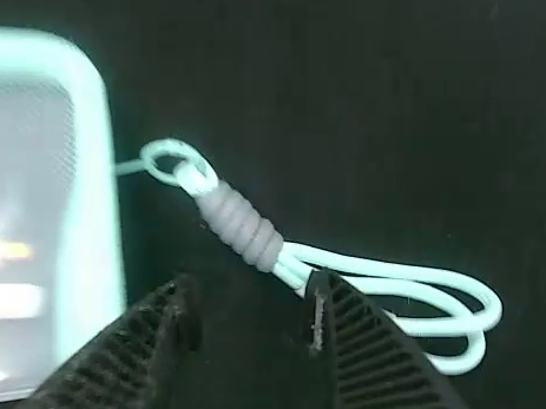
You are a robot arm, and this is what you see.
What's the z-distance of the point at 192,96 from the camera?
About 8.9 inches from the camera.
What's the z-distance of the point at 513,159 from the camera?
About 10.2 inches from the camera.
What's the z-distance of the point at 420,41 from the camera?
About 10.3 inches from the camera.
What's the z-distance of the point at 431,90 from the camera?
About 10.1 inches from the camera.
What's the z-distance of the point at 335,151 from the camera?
About 9.3 inches from the camera.
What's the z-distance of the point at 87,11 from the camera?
About 8.8 inches from the camera.
